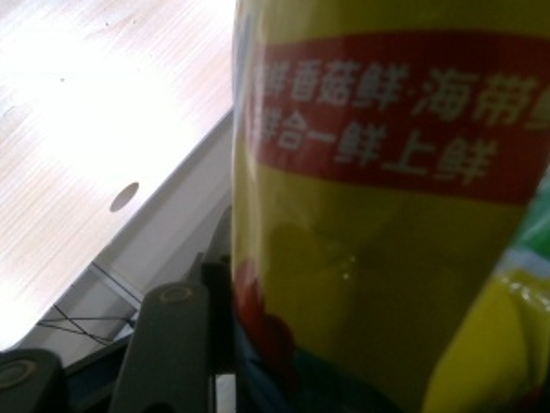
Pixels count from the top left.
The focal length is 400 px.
How far back from the lens is the packet seen at (395, 211) in inches? Tell me briefly.
Answer: Somewhere near 2.1 in.
What's the camera depth reading for the point at (70, 291) in inches? Tell me briefly.
Answer: Around 62.0 in.
Is the point at (28, 189) more remote from the camera than the point at (4, 127)?
Answer: yes
Give me the range from the camera to the point at (503, 154). Measure in inches. Tell me briefly.
Answer: Close to 1.9 in.
Can you see whether the point at (136, 39) or the point at (22, 77) is farther from the camera? Tell me briefly.
Answer: The point at (136, 39) is the more distant one.
What's the depth of the point at (145, 147) in this frame in inches? Tell me briefly.
Answer: 18.4 in from the camera.
Based on this photo, what's the distance between the point at (28, 189) and the packet seen at (395, 211) in inches? Tell me briefly.
Answer: Estimated: 13.7 in.
Roughly how far is the point at (503, 154) from the point at (136, 39) in the actual scene in inches? Tell me briefly.
Answer: They're about 12.4 in apart.
